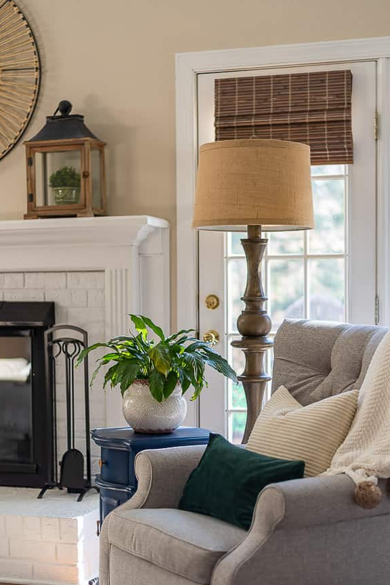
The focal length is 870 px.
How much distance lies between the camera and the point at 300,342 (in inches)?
121

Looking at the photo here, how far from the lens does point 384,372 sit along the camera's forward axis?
2.60 meters

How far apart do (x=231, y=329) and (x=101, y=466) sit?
1.03 meters

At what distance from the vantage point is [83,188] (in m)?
3.85

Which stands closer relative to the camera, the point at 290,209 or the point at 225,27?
the point at 290,209

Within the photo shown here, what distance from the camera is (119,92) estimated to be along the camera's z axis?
3998mm

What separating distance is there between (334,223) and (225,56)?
87 cm

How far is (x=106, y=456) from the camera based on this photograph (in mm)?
3076

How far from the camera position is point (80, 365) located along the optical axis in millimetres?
3966

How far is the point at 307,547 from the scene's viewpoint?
2.36 meters

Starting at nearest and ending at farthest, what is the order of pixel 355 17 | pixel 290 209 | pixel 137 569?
1. pixel 137 569
2. pixel 290 209
3. pixel 355 17

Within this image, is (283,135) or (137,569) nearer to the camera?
(137,569)

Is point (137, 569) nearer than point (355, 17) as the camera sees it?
Yes

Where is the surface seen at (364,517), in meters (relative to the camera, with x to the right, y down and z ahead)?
(0.48, 0.64, 2.45)

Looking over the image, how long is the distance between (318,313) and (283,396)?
876 mm

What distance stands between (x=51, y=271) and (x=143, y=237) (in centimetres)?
47

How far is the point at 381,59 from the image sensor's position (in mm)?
3649

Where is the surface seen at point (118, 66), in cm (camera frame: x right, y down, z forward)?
(-35, -103, 400)

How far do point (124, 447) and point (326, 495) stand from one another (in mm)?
884

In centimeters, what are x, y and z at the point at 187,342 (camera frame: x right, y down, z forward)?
(-4, 23, 398)

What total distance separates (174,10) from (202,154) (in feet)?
3.48

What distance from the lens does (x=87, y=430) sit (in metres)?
3.78

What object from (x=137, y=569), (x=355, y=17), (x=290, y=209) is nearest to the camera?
(x=137, y=569)
